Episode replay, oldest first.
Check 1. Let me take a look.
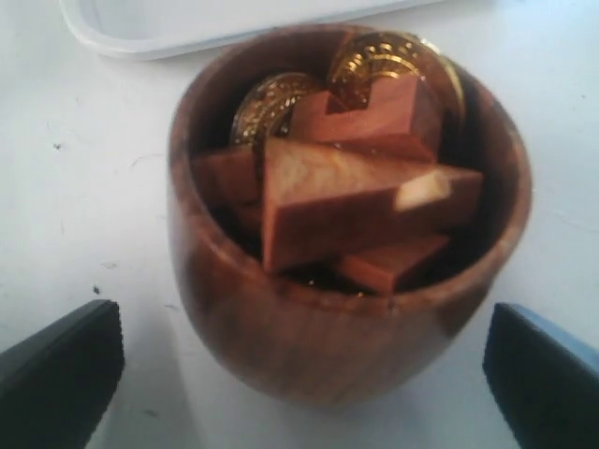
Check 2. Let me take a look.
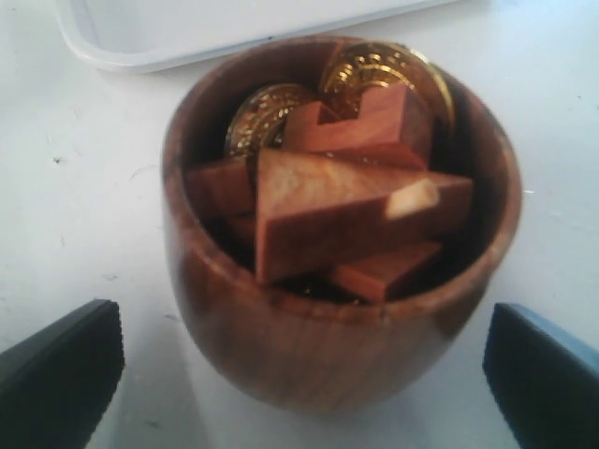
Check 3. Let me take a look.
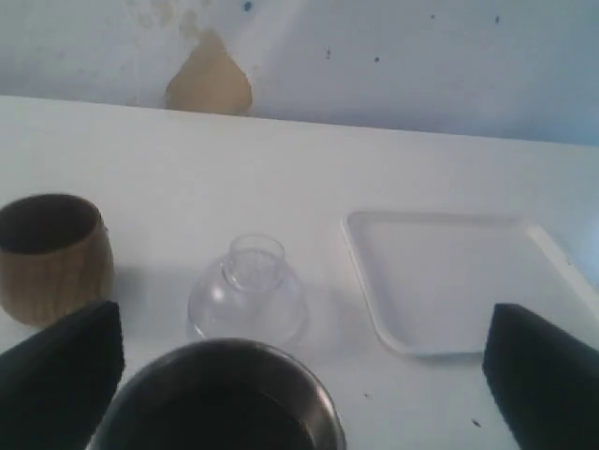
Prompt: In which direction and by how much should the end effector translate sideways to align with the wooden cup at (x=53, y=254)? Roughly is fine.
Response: Left: 15 centimetres

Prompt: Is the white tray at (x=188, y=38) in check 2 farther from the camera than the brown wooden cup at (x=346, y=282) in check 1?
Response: Yes

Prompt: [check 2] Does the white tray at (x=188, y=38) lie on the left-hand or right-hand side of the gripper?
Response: Left

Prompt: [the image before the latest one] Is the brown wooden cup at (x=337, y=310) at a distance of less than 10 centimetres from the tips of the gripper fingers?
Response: Yes

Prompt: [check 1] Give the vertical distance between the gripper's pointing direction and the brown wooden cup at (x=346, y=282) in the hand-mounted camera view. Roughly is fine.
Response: Up: 3 centimetres

